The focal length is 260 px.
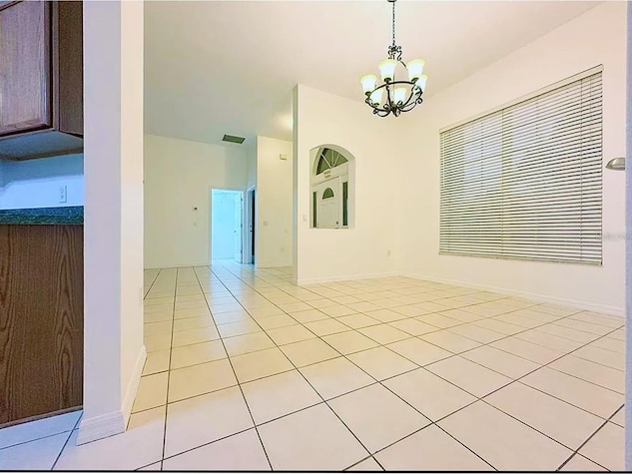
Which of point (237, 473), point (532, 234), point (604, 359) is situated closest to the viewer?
point (237, 473)

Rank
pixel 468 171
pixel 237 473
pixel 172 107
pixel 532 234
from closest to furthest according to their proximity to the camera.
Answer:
pixel 237 473
pixel 532 234
pixel 468 171
pixel 172 107

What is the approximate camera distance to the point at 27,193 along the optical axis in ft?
5.71

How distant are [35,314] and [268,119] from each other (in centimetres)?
503

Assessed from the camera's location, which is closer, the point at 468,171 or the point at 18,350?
the point at 18,350

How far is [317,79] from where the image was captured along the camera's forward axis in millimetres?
3927

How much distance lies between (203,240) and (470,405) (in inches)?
260

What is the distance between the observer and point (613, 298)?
2504 millimetres

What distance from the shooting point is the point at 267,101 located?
4614mm

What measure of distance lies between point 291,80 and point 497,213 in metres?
3.50

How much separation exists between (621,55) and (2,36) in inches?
181

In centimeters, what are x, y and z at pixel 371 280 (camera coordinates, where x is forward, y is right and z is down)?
(449, 96, 75)

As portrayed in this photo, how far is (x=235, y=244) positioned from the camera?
31.8 ft

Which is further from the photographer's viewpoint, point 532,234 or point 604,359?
point 532,234

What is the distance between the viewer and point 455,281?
398cm

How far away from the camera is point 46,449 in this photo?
3.12 ft

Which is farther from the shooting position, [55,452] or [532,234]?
[532,234]

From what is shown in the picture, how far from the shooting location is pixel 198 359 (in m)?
1.65

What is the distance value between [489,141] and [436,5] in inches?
71.8

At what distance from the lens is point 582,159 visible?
8.91 feet

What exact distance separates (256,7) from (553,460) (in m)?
3.82

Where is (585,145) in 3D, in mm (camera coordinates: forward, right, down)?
(2691, 2767, -944)

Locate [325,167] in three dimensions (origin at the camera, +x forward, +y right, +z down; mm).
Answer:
(6038, 227, -1609)
